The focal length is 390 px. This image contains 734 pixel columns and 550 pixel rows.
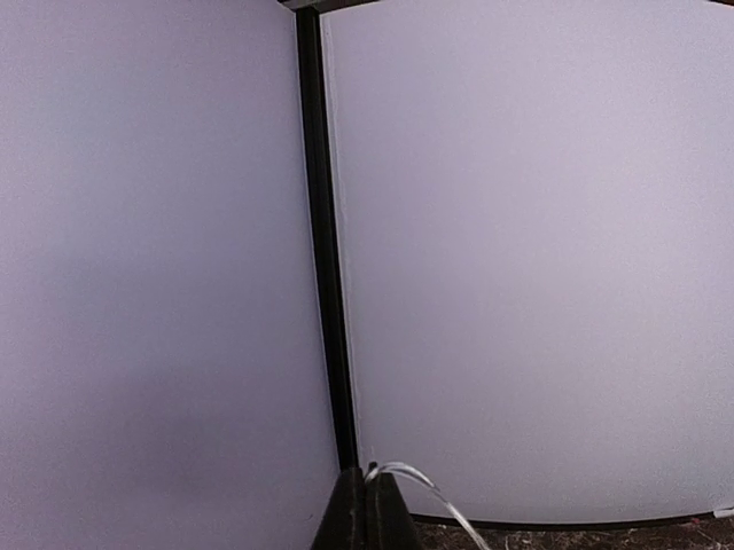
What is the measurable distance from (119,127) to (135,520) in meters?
0.334

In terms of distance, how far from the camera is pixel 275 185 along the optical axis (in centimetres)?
50.4

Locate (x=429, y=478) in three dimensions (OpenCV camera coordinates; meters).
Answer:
(0.139, 0.387, 0.681)

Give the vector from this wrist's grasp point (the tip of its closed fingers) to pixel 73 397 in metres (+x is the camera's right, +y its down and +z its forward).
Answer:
(-0.208, 0.033, 0.133)

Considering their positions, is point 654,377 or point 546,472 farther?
point 546,472

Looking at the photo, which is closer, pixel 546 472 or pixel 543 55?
pixel 543 55

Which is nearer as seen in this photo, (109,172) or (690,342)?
(109,172)

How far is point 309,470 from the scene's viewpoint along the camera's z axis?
1.921 ft

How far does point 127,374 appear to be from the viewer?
278 millimetres

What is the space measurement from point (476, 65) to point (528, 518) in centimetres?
81.4

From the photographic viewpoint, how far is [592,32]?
1.366 ft

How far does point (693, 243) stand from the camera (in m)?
0.437

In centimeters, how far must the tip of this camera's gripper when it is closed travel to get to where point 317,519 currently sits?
64.1

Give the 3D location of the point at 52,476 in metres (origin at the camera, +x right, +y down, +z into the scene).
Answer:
(-0.217, 0.141, 0.195)

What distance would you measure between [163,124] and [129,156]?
53 mm

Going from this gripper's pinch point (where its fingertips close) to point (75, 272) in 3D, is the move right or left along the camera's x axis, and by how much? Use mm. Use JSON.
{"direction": "left", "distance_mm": 205}

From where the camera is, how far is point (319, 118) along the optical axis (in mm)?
567

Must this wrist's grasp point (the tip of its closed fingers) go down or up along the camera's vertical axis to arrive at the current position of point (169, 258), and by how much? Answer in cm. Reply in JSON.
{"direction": "up", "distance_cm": 7.1}

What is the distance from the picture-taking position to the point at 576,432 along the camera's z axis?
56.4cm

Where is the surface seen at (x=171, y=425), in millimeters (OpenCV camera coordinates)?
(-172, 138, 320)

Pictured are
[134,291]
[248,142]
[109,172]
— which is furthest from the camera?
[248,142]

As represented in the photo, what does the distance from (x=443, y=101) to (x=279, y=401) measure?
1.580ft

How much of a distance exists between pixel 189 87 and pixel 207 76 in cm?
3.5

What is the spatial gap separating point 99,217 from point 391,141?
16.71 inches

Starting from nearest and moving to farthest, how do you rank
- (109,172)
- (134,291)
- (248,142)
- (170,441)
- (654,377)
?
(109,172) → (134,291) → (170,441) → (248,142) → (654,377)

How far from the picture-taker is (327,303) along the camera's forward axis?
63.2 centimetres

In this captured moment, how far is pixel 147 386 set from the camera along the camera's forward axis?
29.8 cm
